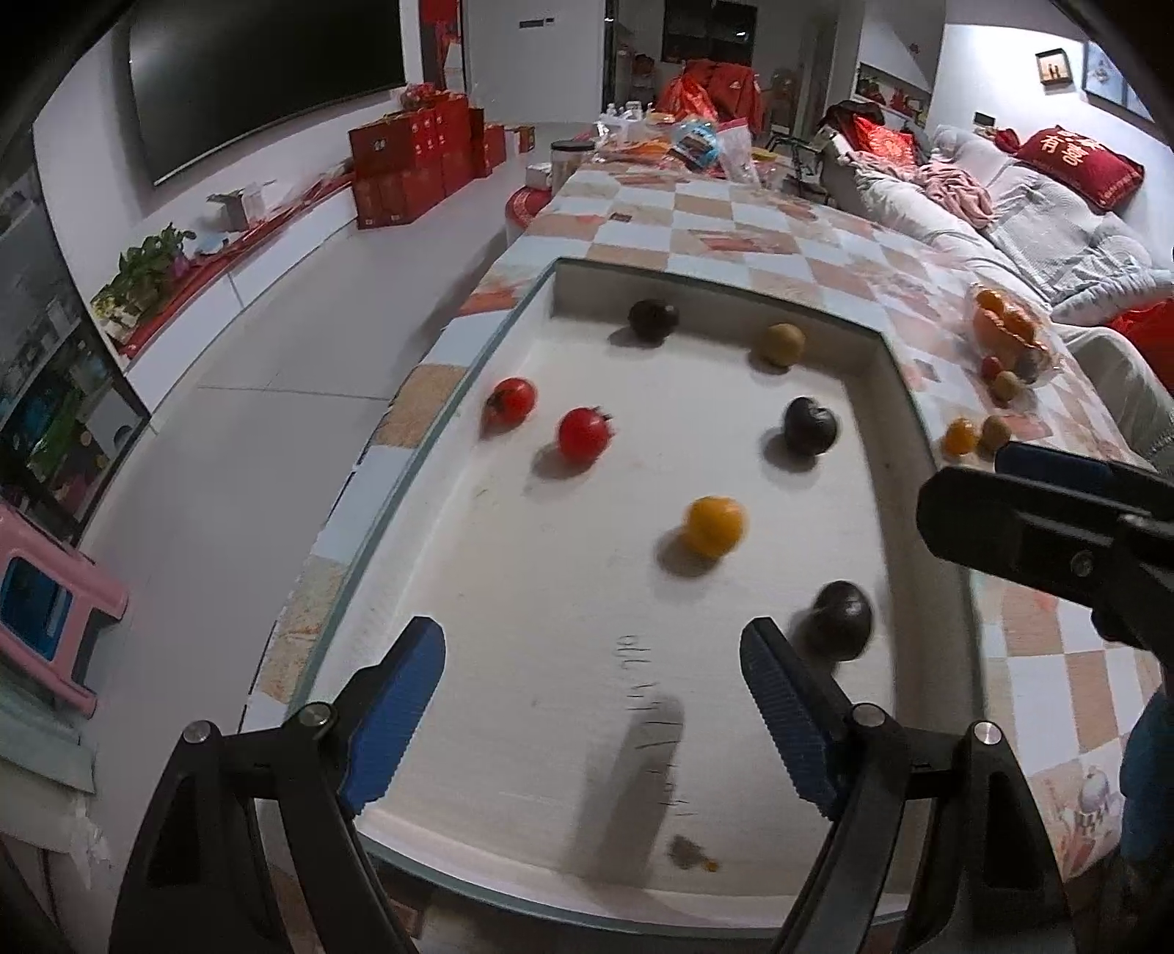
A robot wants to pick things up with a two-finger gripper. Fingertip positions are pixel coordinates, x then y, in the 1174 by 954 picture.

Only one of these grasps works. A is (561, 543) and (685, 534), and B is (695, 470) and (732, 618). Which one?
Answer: B

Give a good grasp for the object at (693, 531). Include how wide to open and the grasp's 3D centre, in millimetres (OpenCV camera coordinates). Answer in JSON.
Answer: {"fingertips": [[657, 511], [759, 561]], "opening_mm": 43, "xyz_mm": [44, 13, 165]}

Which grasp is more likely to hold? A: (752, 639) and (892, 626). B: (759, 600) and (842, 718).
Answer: A

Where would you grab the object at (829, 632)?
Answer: [[791, 578], [865, 685]]

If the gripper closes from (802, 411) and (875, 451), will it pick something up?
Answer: No

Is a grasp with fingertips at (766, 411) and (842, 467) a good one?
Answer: Yes

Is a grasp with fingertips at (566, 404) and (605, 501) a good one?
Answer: Yes

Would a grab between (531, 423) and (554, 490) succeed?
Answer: No

